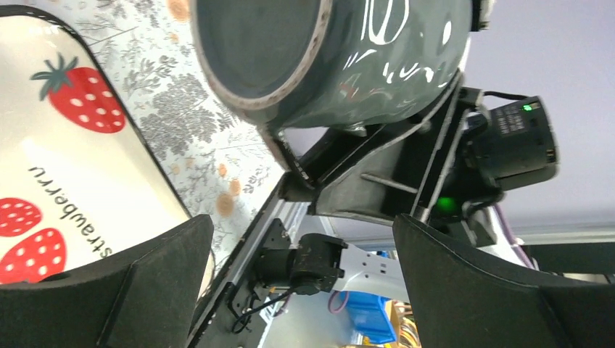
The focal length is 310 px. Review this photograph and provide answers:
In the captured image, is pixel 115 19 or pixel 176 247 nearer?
pixel 176 247

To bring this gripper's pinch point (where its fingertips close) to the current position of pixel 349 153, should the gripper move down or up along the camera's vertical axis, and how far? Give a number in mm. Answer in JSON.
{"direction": "up", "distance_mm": 31}

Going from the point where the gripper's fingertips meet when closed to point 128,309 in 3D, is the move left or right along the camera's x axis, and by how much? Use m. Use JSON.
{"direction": "left", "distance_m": 0.043}

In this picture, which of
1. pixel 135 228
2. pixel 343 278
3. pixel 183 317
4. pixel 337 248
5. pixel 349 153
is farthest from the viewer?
pixel 337 248

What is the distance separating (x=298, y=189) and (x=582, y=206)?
767 mm

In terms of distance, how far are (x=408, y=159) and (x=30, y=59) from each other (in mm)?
343

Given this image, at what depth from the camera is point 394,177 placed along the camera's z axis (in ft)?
0.624

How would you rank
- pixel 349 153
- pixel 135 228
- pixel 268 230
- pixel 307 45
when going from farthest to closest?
1. pixel 268 230
2. pixel 135 228
3. pixel 349 153
4. pixel 307 45

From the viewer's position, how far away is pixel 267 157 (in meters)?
0.624

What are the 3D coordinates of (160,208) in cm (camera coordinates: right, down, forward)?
(-18.3, 3.8, 38.2)

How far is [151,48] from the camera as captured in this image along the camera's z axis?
16.11 inches

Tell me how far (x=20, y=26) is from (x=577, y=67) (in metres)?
0.740

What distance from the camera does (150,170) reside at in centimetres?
37.0

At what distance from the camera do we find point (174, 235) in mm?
109

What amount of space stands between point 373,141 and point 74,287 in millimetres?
136

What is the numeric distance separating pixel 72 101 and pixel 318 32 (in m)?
0.330

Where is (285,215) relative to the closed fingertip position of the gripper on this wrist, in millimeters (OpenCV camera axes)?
(-47, 61, 499)

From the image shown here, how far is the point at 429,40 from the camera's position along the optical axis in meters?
0.110

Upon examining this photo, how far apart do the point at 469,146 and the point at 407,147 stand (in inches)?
3.44

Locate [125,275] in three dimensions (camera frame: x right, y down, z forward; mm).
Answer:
(-46, 25, 77)

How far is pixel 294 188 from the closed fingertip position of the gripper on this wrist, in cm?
1.5

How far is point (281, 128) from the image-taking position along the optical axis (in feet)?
0.376

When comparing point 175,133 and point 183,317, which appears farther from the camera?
point 175,133

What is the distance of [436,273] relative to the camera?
3.98 inches

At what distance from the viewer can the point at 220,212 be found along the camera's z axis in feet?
1.581

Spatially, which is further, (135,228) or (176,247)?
(135,228)

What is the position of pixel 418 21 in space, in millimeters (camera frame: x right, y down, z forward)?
(35, -50, 98)
